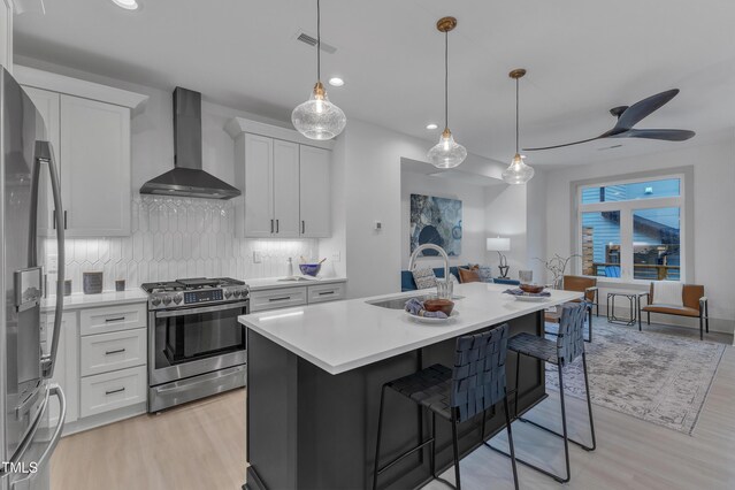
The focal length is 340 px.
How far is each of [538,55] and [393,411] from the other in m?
2.84

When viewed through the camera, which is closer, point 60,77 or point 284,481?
point 284,481

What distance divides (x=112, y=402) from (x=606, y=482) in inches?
131

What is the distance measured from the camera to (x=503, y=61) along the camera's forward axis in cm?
280

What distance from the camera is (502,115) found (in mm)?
4006

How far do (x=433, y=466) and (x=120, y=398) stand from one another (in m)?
2.36

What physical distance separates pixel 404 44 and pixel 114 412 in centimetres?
356

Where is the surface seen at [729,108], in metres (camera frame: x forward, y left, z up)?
(3.75, -4.03, 1.52)

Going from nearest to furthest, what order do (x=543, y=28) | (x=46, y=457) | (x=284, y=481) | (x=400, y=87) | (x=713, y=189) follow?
(x=46, y=457), (x=284, y=481), (x=543, y=28), (x=400, y=87), (x=713, y=189)

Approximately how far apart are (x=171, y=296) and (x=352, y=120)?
270cm

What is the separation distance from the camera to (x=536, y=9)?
2171mm

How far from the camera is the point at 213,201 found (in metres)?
3.58

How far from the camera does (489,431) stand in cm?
230

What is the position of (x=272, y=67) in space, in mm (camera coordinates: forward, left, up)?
(2864, 808, 1505)

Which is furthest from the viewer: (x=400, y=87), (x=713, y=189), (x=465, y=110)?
(x=713, y=189)

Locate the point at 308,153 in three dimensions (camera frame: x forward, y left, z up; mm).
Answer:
(3935, 682, 1064)

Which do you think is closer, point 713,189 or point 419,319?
point 419,319

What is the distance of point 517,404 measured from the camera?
258 centimetres

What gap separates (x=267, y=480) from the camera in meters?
1.70

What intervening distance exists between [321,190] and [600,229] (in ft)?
18.3

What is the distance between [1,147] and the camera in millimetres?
930

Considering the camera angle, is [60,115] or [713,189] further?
[713,189]

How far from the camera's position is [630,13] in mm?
2193
